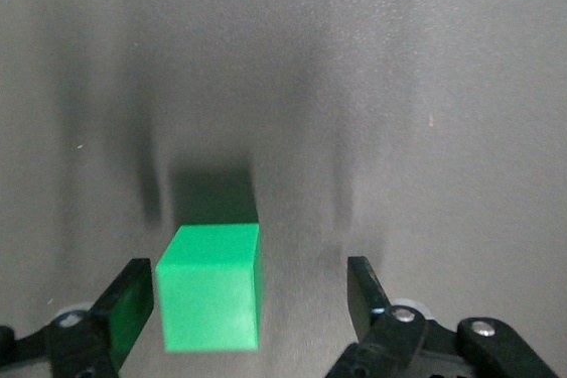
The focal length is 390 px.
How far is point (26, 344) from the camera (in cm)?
10.6
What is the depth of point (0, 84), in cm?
15.8
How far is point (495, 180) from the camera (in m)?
0.163
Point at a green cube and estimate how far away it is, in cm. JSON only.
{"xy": [209, 269], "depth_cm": 13.8}
